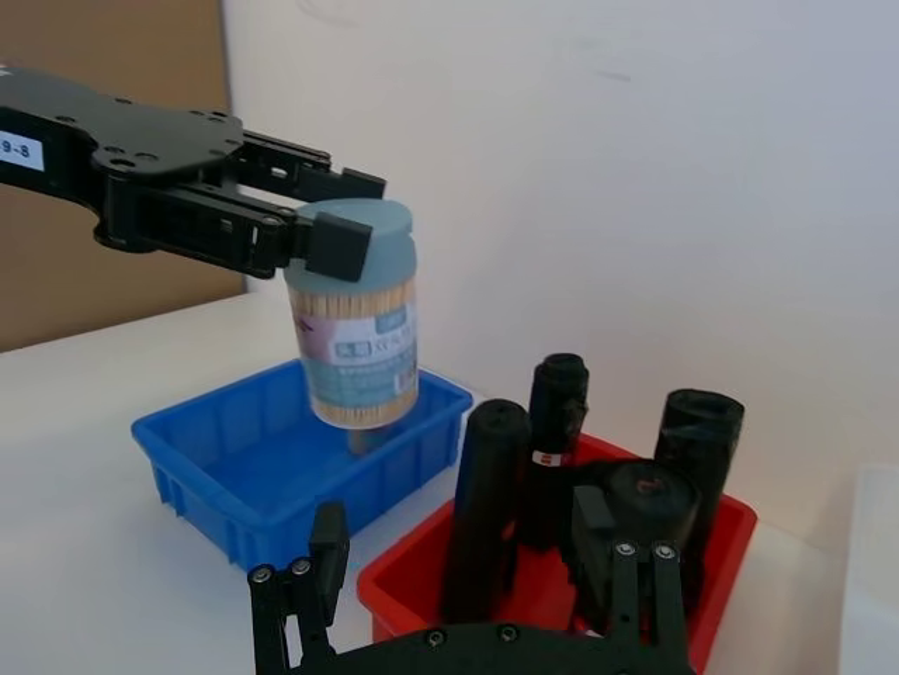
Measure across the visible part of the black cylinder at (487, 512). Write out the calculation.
Real span ≈ 3.6 cm
Endpoints: (453, 507), (514, 517)
Span in the image = √((514 − 453)² + (517 − 507)²) = 62 px
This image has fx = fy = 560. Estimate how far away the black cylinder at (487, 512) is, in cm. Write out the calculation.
Distance = focal length × real span / span in the image = 560 × 3.6 / 62 = 32.5 cm
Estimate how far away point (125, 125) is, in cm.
17.3
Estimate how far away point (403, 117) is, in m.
0.616
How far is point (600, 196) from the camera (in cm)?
50.1
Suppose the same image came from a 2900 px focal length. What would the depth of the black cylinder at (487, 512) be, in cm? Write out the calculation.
Distance = focal length × real span / span in the image = 2900 × 3.6 / 62 = 168.4 cm
